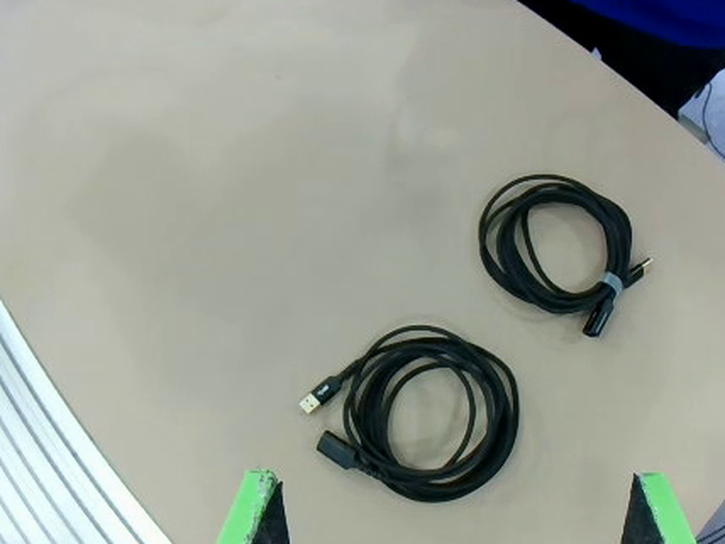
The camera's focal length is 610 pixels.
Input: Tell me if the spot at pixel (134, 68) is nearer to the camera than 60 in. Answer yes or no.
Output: yes
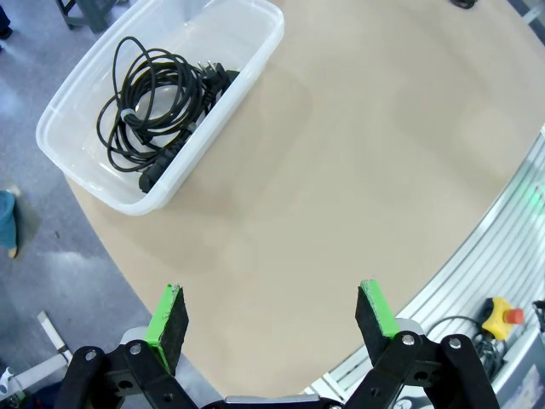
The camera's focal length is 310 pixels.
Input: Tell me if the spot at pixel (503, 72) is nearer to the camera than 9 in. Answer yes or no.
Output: no
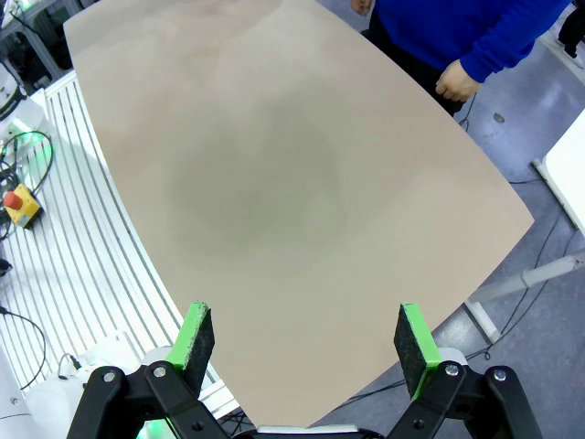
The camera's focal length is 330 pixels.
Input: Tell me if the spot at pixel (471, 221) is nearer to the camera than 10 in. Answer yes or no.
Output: no
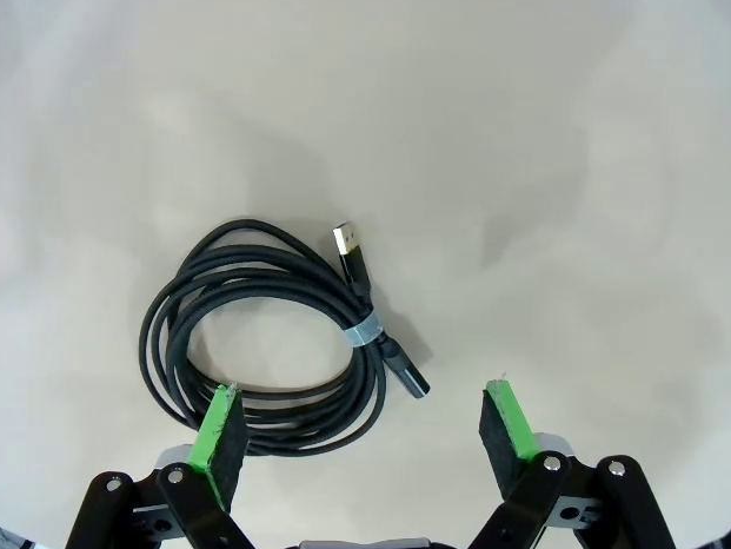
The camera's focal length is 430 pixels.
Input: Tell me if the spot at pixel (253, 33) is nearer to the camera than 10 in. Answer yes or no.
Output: yes
